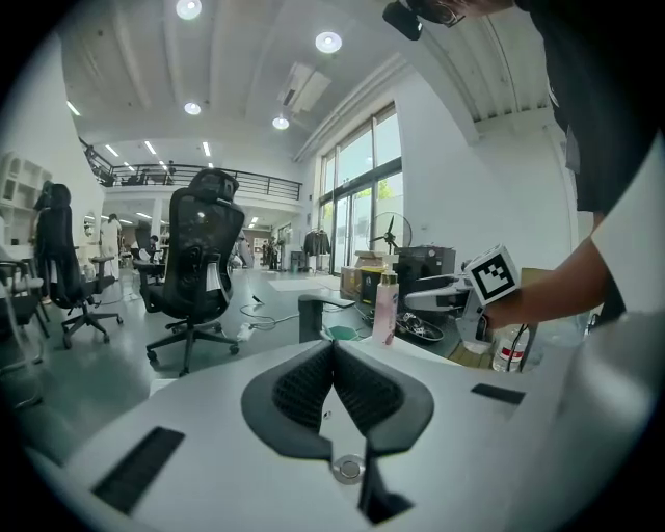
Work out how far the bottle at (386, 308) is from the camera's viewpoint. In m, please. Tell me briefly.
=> The camera is 0.39 m from the bottle at (386, 308).
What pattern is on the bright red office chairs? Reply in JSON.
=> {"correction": "The office chairs are black, not bright red."}
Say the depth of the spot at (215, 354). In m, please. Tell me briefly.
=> The depth is 0.89 m.
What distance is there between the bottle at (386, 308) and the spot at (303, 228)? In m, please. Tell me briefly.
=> About 6.28 m, straight-line.
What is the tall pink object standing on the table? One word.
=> Bottle
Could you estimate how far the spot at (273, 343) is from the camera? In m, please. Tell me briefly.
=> That's 1.20 m.
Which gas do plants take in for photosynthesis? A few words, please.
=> Carbon dioxide
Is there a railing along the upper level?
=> Yes, a dark railing runs along the upper level.
